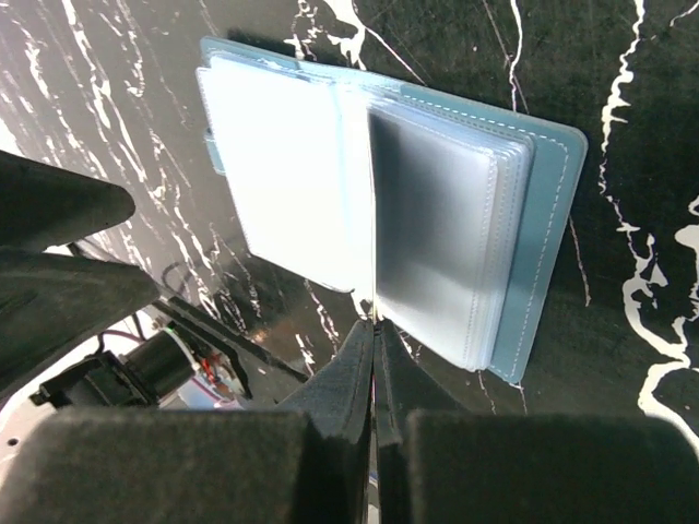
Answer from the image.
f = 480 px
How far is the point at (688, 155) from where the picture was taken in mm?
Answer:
about 102 mm
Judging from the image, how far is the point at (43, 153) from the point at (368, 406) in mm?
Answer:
about 586 mm
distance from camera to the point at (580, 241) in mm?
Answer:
about 133 mm
